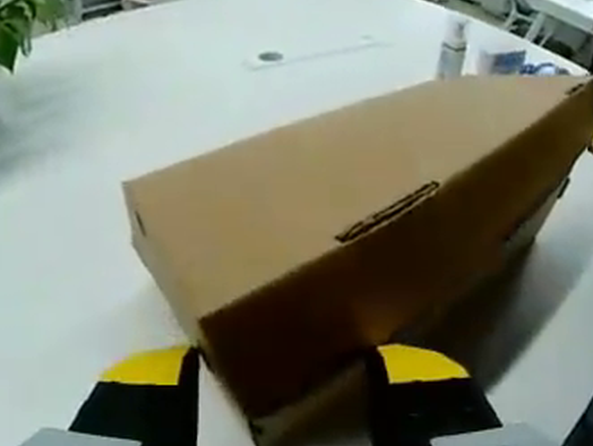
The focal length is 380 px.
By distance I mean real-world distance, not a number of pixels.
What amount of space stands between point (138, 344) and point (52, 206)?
183 mm

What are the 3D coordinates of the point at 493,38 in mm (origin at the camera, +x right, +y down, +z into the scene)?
(474, -422, 730)

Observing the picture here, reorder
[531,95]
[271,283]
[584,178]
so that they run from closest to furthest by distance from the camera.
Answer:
1. [271,283]
2. [531,95]
3. [584,178]

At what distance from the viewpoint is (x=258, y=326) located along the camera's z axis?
8.6 cm

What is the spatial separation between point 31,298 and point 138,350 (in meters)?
0.108

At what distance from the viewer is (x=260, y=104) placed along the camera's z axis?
0.451 meters

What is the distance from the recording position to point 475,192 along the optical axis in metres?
0.117

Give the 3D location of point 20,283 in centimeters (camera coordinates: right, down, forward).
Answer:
(-22.5, 5.7, 24.9)

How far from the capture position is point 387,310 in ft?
0.346

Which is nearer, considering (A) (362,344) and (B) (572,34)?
(A) (362,344)

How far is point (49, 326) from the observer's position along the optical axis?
0.227 metres

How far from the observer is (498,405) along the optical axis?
0.654ft

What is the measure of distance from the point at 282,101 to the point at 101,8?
2.755 m

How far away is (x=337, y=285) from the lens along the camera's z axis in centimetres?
9.3

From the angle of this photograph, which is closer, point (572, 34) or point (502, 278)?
point (502, 278)

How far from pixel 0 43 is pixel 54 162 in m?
0.154

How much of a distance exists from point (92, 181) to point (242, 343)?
32.7 centimetres

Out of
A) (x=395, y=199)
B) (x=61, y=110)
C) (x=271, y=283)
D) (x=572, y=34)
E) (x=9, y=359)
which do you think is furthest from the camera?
(x=572, y=34)

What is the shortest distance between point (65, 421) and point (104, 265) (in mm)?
130

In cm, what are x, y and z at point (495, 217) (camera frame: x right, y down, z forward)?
(7.5, 0.0, 12.8)

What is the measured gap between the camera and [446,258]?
11.5 cm

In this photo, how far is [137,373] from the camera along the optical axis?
0.304ft

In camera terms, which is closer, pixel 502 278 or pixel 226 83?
pixel 502 278
